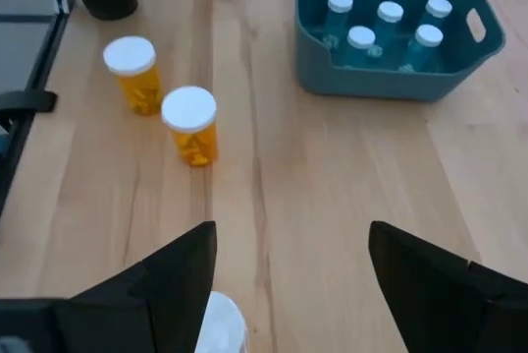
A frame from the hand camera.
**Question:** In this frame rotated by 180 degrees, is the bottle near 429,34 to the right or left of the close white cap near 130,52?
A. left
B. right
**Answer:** A.

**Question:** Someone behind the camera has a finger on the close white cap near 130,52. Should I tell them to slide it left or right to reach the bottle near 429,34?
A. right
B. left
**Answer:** A.

